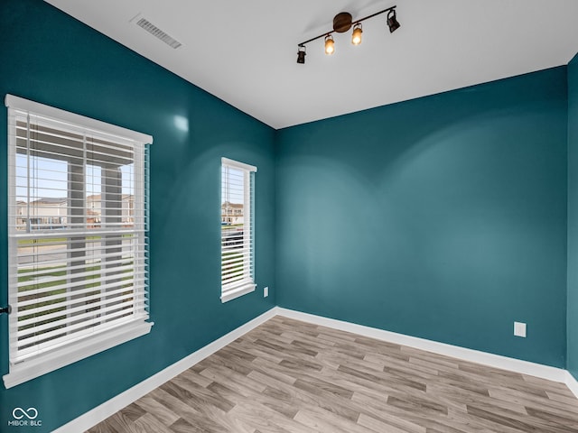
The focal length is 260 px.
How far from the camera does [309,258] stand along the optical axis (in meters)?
3.55

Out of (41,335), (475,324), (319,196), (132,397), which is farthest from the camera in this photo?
(319,196)

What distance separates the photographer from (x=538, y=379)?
90.3 inches

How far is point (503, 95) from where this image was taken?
2.45 m

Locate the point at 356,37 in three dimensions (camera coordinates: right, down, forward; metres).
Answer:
(0.44, -1.18, 1.68)

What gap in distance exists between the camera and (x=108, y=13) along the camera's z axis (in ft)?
5.47

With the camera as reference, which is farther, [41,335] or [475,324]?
[475,324]

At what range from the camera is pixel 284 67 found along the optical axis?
90.2 inches

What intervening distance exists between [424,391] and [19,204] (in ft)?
10.5

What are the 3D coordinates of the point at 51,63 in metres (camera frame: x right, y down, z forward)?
(-1.50, -0.96, 1.61)

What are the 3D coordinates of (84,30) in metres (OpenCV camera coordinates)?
(-1.41, -1.28, 1.75)

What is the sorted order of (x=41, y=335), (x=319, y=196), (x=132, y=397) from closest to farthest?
(x=41, y=335) → (x=132, y=397) → (x=319, y=196)

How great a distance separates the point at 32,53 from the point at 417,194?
3.34m

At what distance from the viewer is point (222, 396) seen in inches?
81.9

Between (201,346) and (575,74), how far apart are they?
4135 mm

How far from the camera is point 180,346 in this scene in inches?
94.6

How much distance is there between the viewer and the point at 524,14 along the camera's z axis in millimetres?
1679

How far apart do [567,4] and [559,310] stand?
2.35 meters

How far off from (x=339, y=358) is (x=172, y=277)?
1.86 m

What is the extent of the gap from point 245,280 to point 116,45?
264 cm

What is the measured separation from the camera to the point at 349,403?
2.01 metres
